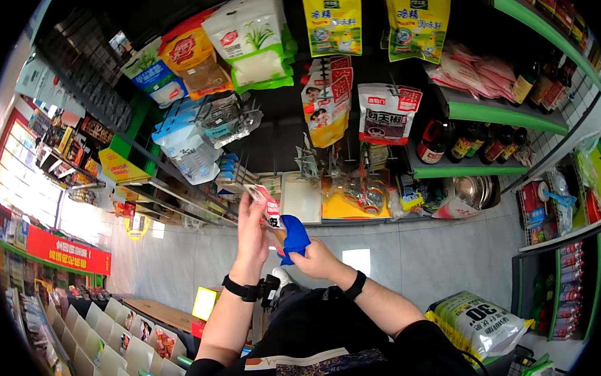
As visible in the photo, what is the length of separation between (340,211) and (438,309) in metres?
0.89

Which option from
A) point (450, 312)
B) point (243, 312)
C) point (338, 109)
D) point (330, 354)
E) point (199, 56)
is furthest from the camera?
point (450, 312)

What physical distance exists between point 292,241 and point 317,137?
1.184 feet

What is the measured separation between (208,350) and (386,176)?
3.981 ft

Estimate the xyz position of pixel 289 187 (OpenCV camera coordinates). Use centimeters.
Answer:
(-6.8, -0.2, 135.6)

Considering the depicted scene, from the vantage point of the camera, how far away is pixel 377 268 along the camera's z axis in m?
1.25

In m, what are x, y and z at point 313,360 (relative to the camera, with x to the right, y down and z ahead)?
(0.015, 0.232, 0.215)

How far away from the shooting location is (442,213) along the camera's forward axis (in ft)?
3.30

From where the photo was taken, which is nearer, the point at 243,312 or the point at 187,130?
the point at 243,312

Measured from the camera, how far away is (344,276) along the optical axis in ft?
1.22

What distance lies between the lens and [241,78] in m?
0.42

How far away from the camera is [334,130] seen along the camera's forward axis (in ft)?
2.10

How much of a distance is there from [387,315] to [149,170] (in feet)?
2.69

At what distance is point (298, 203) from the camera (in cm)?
130.7

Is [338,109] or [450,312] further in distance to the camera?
[450,312]

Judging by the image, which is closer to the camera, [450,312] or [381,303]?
[381,303]

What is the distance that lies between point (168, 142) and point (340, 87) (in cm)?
57.4

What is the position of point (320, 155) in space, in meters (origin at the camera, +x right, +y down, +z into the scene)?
(0.097, -0.154, 0.999)

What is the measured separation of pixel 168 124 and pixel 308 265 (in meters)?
0.61

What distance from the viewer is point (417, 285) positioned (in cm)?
111.1

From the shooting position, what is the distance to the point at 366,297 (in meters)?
0.36

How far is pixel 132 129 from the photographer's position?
505mm

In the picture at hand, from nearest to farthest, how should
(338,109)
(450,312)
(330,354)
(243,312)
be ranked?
(330,354)
(243,312)
(338,109)
(450,312)
